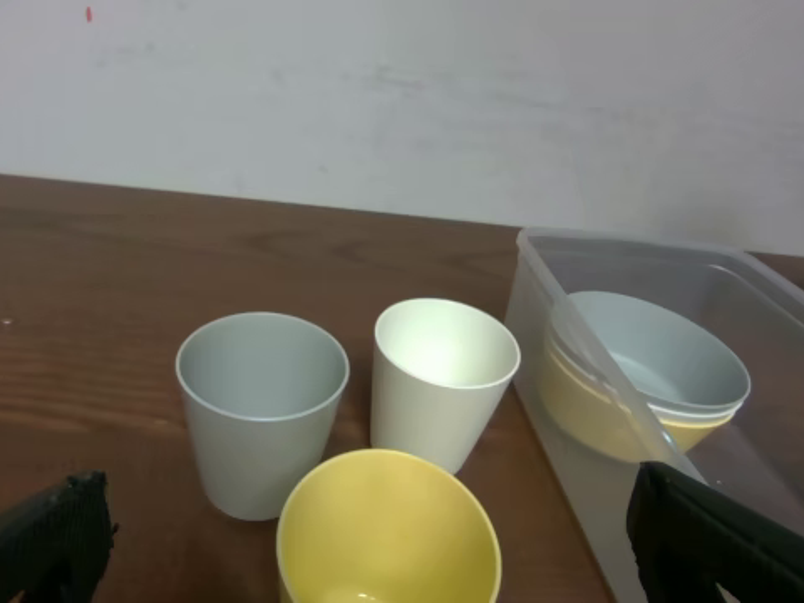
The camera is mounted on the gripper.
Input: Should the end effector go left or right so it's aligned with the container seen at (796,459)? Reply in plain English.
Output: Relative to the gripper, the container seen at (796,459) is on the right.
Input: Could you estimate how far the yellow cup seen at (386,536) is from the fingertips of the gripper? I need it in mm. No need to be exact. Reply in plain English.
Output: The yellow cup seen at (386,536) sits 146 mm from the gripper's fingertips.
Input: If I wanted my jaws lined up with the white cup seen at (446,349), how far would I slide sideways? I need it in mm. No need to be exact. Reply in plain English.
Output: To line the gripper up with the white cup seen at (446,349), it needs to move 51 mm to the right.
